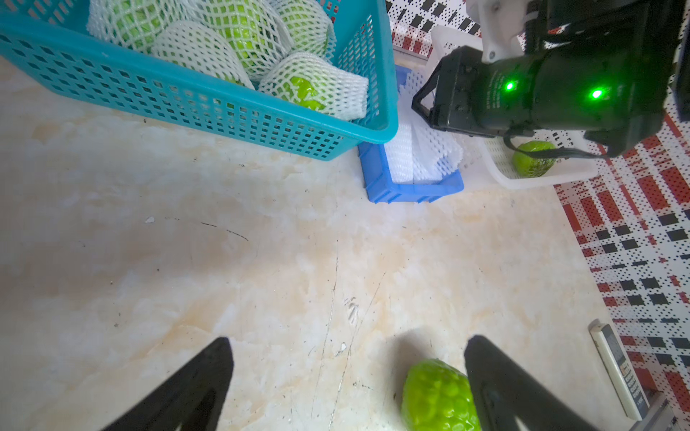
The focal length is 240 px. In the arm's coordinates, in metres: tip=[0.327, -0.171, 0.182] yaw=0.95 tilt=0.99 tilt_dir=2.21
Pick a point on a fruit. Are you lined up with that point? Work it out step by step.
Fruit: pixel (437, 395)
Going straight down, the gripper lands at: (274, 342)
Offset right in the picture ≈ 0.143 m
Offset up in the picture ≈ -0.042 m
Picture right, in the arm's axes = (cos(yaw), sin(yaw)) = (cos(0.95), sin(0.95)) = (0.582, 0.813)
Picture up, in the arm's axes = (-sin(yaw), cos(yaw)) = (-0.813, 0.582)
Move = offset right × picture right + offset up × picture up = 0.143 × (0.582, 0.813) + (-0.042) × (-0.813, 0.582) = (0.117, 0.092) m
Target = tip + move = (0.327, -0.171) + (0.117, 0.092) = (0.444, -0.079) m
Length of the move = √(0.117² + 0.092²) = 0.149 m
Lined up (within 0.02 m)? 0.149 ≥ 0.02, so no
